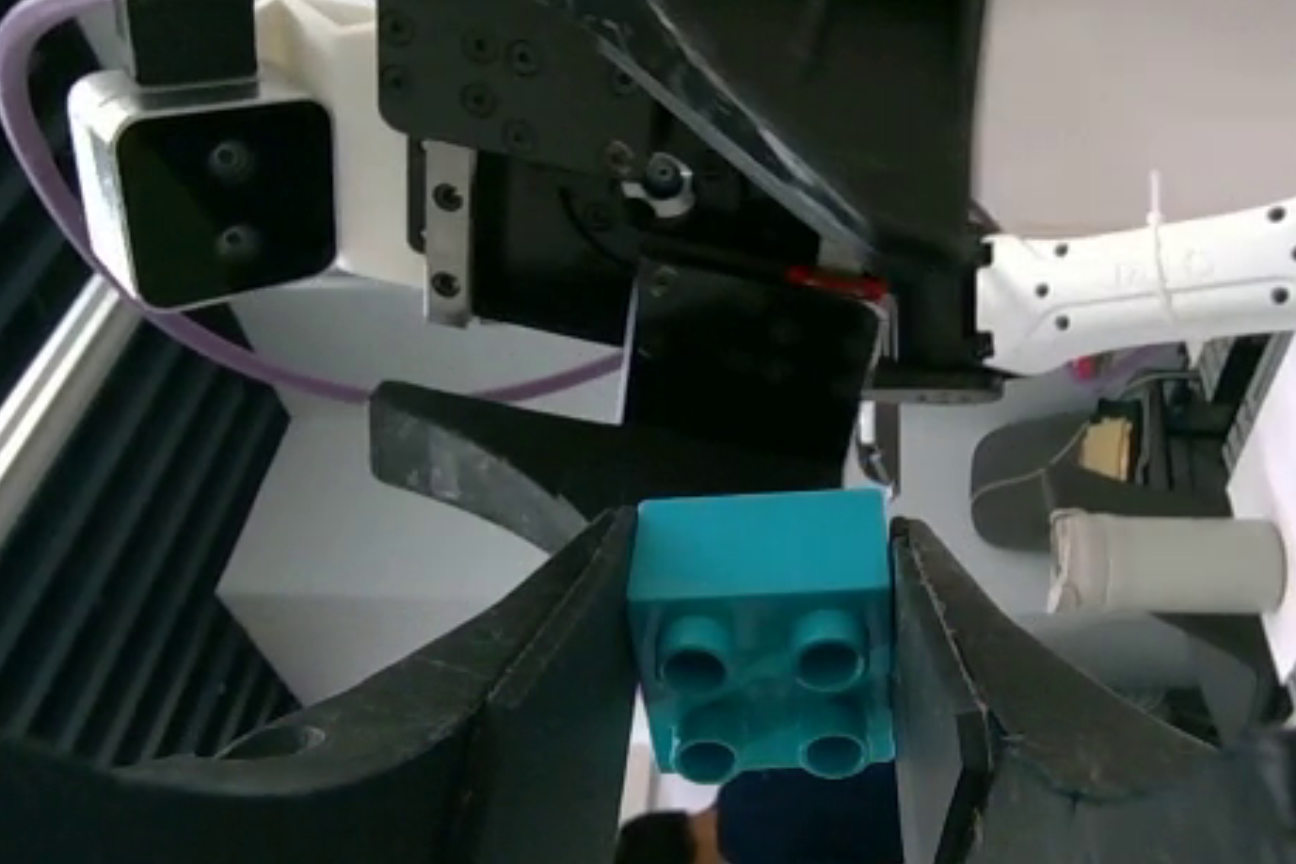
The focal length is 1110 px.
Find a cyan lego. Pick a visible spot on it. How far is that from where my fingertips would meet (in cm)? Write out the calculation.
Where the fingertips would meet: at (765, 535), depth: about 14.9 cm
Cyan lego: at (758, 591), depth: about 12.7 cm
Ahead = object depth - fingertip depth = 12.7 - 14.9 = -2.2 cm
Right of the fingertips: about 0.0 cm
Down from the fingertips: about 0.4 cm
Distance = sqrt(ahead^2 + right^2 + down^2) = sqrt((-2.2)^2 + 0.0^2 + 0.4^2) = 2.2 cm
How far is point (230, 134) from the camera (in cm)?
21.4
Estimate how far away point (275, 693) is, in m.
3.198
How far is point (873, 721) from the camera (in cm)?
13.7
